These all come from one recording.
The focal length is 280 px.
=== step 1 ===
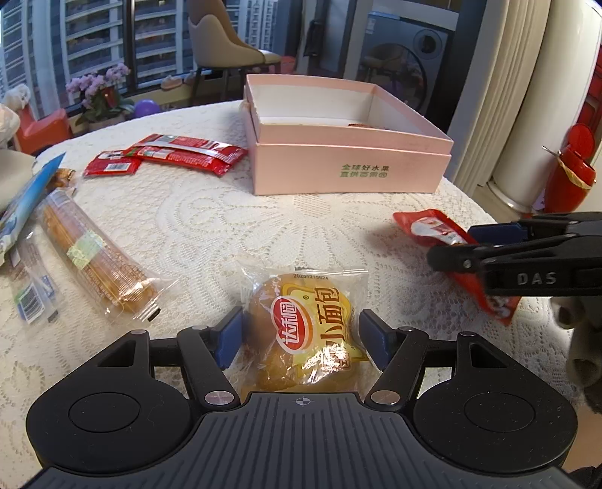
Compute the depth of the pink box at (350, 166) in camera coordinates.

24 cm

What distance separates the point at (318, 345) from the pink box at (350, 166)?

17 cm

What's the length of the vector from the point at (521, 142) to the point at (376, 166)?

150 cm

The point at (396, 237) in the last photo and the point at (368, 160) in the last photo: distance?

7 cm

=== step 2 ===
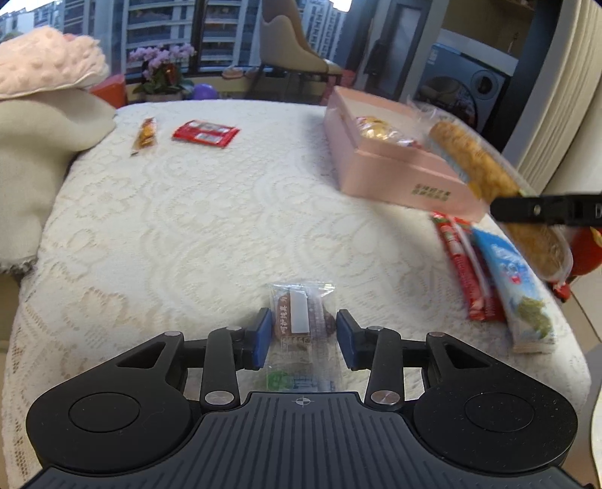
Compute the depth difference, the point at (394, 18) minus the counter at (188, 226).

133 cm

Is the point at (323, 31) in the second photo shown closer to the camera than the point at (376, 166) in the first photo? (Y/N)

N

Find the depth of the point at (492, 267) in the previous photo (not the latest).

12 cm

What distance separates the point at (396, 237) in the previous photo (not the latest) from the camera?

23 cm

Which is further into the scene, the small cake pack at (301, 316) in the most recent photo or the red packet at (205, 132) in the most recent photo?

the red packet

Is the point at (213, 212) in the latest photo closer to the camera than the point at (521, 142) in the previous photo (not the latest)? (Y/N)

Y

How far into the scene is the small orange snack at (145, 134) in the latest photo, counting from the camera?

26 cm

